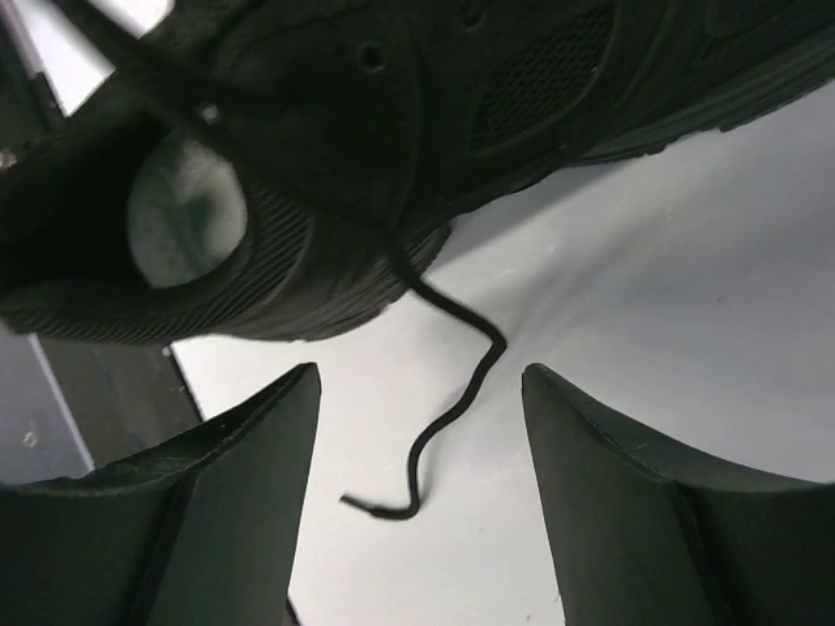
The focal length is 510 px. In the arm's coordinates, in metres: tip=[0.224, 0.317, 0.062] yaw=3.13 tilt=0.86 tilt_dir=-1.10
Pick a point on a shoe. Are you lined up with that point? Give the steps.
Shoe: at (401, 114)
Where the gripper would land if lowered straight down: (479, 345)
Offset right in the picture: about 0.026 m (as if seen from straight overhead; perspective puts the point's pixel left of the landing spot)
Offset up in the picture: about 0.058 m
Picture right, in the arm's axes = (cos(yaw), sin(yaw)) = (cos(3.13), sin(3.13)) = (-1.000, 0.012)
Picture up, in the arm's axes = (-sin(yaw), cos(yaw)) = (-0.012, -1.000)
Move = offset right * picture right + offset up * picture up = 0.026 * (-1.000, 0.012) + 0.058 * (-0.012, -1.000) = (-0.027, -0.058) m
Target = tip + move = (0.224, 0.317) + (-0.027, -0.058) = (0.197, 0.259) m
Length of the move = sqrt((-0.027)^2 + (-0.058)^2) = 0.064 m
Lined up (within 0.02 m)? 0.064 >= 0.02, so no
